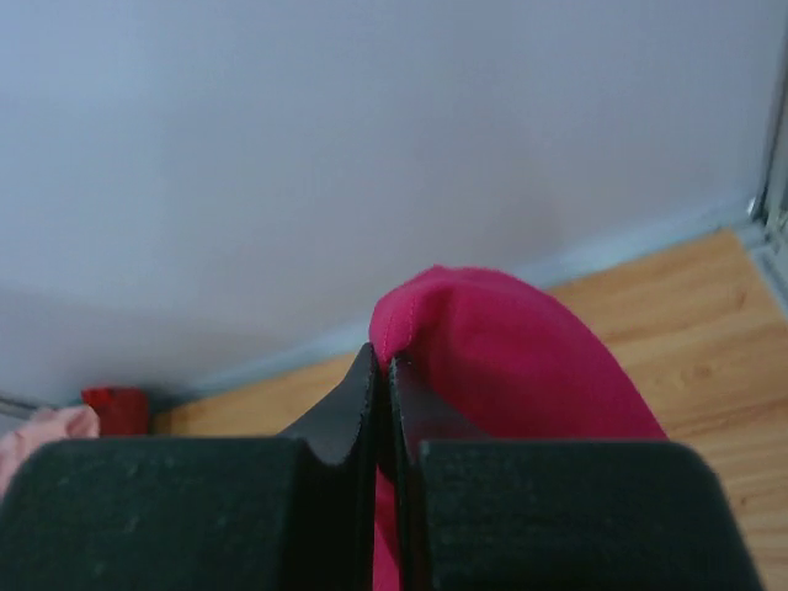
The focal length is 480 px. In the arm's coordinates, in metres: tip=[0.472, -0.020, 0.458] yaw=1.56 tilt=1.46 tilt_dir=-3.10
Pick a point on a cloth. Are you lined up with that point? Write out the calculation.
Cloth: at (507, 356)
Spot straight below the gripper: (598, 524)
Offset right in the picture ≈ 0.032 m, ignoring height (the point only appears left of the landing spot because of the viewpoint)
Offset up in the picture ≈ 0.004 m
Picture right, in the arm's axes = (cos(yaw), sin(yaw)) = (cos(1.56), sin(1.56)) = (0.011, 1.000)
Picture up, in the arm's axes = (-sin(yaw), cos(yaw)) = (-1.000, 0.011)
Move = offset right · picture right + offset up · picture up = 0.032 · (0.011, 1.000) + 0.004 · (-1.000, 0.011) = (-0.004, 0.032) m
Target = tip + move = (0.472, -0.020) + (-0.004, 0.032) = (0.468, 0.012) m
Length of the move = √((-0.004)² + 0.032²) = 0.032 m
Lined up (within 0.02 m)? 0.032 ≥ 0.02, so no
